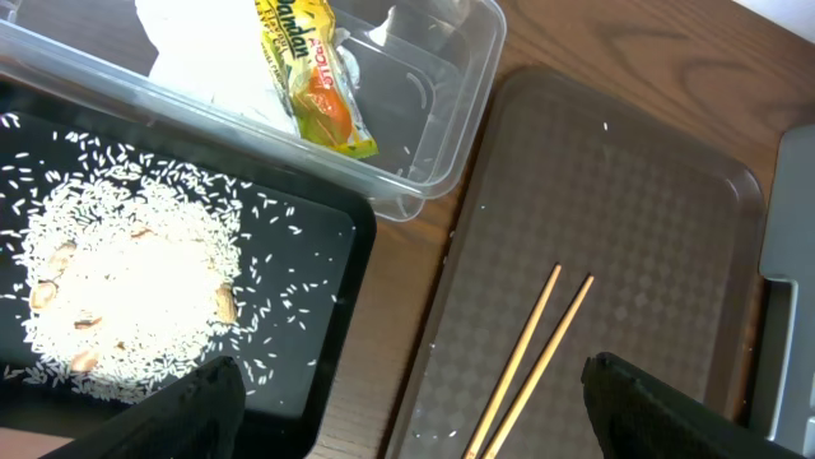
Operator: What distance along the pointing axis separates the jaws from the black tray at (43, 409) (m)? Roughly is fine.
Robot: 0.11
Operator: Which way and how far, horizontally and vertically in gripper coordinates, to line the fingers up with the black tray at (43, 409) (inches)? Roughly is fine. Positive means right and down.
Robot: (-9, 6)
